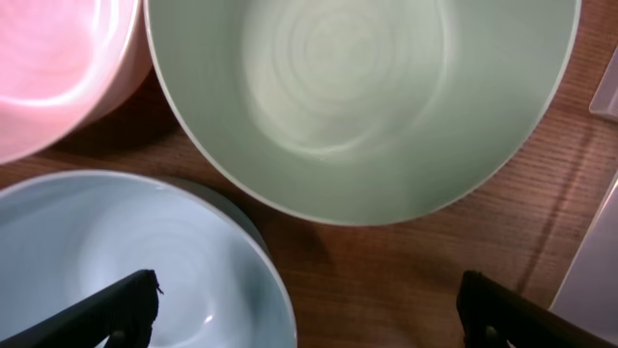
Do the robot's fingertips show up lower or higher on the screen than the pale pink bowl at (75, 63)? lower
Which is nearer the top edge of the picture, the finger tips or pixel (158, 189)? pixel (158, 189)
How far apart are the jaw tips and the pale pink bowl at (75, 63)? around 0.129 meters
